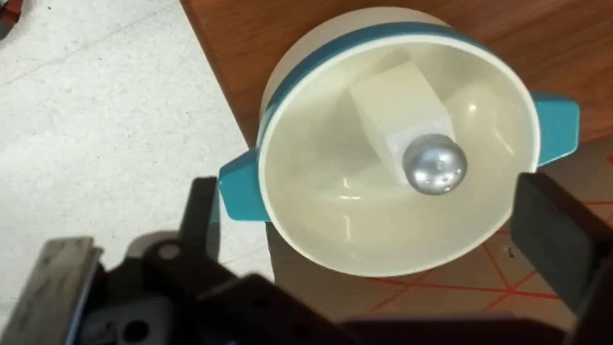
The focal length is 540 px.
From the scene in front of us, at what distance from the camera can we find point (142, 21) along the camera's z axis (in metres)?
0.988

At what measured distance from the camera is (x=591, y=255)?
0.434 feet

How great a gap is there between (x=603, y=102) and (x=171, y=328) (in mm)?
297

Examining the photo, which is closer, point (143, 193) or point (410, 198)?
point (410, 198)

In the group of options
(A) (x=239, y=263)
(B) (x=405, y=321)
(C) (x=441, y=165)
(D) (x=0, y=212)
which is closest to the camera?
(B) (x=405, y=321)

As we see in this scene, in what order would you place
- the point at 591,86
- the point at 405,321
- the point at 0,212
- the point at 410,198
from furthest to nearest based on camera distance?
the point at 0,212 → the point at 591,86 → the point at 410,198 → the point at 405,321

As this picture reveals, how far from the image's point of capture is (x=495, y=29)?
292mm

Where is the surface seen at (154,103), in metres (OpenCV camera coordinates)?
(-0.308, -0.141, 1.079)

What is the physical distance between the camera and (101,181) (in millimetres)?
1164

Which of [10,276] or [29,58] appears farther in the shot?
[10,276]

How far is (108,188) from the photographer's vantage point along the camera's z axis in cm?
117.5

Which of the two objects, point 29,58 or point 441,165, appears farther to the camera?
point 29,58

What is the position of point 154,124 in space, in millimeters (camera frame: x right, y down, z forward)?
(-316, -101, 1103)

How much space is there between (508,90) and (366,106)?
0.196 ft

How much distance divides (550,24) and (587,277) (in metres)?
0.201

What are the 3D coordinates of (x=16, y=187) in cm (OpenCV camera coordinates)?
(-63.1, 3.3, 114.9)

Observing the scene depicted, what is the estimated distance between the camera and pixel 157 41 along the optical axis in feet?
3.316

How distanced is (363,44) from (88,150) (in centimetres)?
102.0

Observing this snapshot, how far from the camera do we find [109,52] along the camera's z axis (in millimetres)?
1011

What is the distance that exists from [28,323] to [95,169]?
44.53 inches

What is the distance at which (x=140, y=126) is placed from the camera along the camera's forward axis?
1.104 m

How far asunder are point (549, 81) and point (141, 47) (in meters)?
0.857

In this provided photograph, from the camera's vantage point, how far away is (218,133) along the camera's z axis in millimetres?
1133
